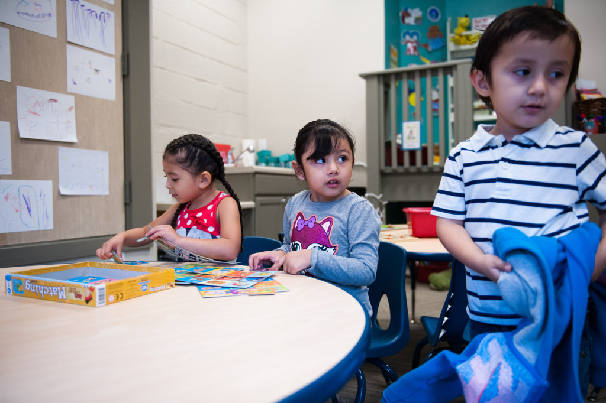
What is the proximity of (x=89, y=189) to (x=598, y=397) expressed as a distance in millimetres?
2274

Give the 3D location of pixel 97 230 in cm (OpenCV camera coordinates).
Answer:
(-100, 14, 202)

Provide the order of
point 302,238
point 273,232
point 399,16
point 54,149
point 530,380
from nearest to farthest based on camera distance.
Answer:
point 530,380 < point 302,238 < point 54,149 < point 273,232 < point 399,16

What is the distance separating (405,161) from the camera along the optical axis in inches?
120

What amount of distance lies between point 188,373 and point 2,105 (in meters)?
1.73

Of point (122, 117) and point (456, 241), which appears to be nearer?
point (456, 241)

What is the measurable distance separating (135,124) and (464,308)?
1.78 meters

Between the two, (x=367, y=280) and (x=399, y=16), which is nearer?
(x=367, y=280)

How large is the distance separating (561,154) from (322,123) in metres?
0.64

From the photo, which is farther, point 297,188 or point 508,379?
point 297,188

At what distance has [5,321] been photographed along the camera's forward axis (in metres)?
0.59

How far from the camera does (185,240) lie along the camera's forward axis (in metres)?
1.09

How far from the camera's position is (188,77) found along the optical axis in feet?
11.0

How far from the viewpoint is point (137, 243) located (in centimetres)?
136

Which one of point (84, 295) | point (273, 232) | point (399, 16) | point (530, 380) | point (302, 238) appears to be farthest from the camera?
point (399, 16)

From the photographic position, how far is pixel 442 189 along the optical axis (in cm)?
83

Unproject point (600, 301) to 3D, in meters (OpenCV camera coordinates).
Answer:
(0.48, 0.16, 0.67)

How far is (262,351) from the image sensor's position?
18.5 inches

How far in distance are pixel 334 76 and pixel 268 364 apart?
3.70 meters

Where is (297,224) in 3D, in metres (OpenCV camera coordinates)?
(-0.02, 0.07, 1.23)

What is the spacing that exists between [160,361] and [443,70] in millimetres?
3015

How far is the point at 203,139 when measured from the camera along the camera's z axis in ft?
4.74

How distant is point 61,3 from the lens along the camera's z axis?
1.83 meters
